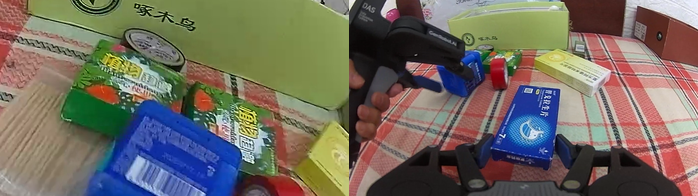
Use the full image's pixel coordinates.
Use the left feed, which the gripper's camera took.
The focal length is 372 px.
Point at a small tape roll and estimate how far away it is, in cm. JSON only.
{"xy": [155, 46], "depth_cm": 24.5}
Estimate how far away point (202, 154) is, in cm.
14.7
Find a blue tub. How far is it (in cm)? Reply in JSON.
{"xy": [158, 190], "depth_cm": 13.3}
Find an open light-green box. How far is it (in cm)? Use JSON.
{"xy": [202, 15], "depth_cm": 24.3}
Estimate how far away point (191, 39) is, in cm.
26.1
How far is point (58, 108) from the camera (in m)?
0.210
